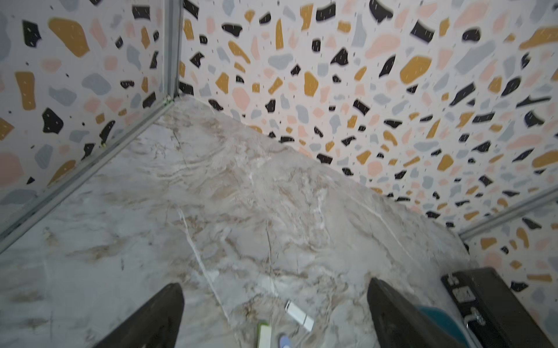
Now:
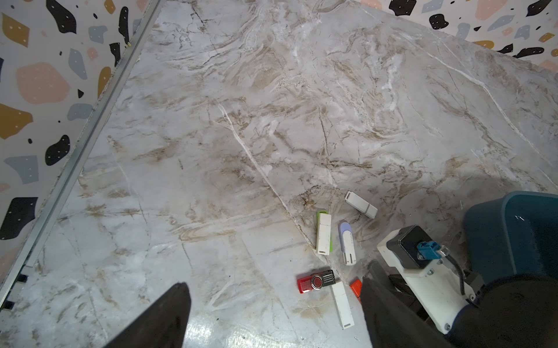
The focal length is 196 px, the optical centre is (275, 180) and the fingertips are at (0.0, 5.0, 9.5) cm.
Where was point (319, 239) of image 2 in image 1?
out of view
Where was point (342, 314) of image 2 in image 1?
out of view
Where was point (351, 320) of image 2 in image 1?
out of view
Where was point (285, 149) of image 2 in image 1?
[234, 255]
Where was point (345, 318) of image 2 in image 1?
out of view
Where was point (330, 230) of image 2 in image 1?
[269, 345]
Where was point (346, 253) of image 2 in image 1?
out of view
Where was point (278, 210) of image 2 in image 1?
[219, 321]
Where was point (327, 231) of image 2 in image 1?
[266, 346]
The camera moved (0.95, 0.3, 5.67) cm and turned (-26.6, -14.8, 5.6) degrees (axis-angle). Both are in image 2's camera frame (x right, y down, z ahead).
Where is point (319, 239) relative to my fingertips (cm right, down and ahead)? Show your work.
Match in image 1: out of view, so can't triangulate
Estimated depth ≈ 28.3 cm
Right of the camera ≈ 6.3 cm
Down from the camera ≈ 8.0 cm
Offset = (right, down, depth) − fingertips = (6.3, 8.0, 28.3) − (0.0, 5.0, 9.5) = (6.3, 3.0, 18.8) cm
Between the fingers? no
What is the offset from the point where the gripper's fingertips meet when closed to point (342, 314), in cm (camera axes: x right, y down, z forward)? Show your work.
Match in image 1: out of view, so can't triangulate
Estimated depth ≈ 27.2 cm
Right of the camera ≈ 9.3 cm
Down from the camera ≈ 17.5 cm
Offset = (right, down, depth) − fingertips = (9.3, 17.5, 27.2) − (0.0, 5.0, 9.5) = (9.3, 12.5, 17.7) cm
Between the fingers? no
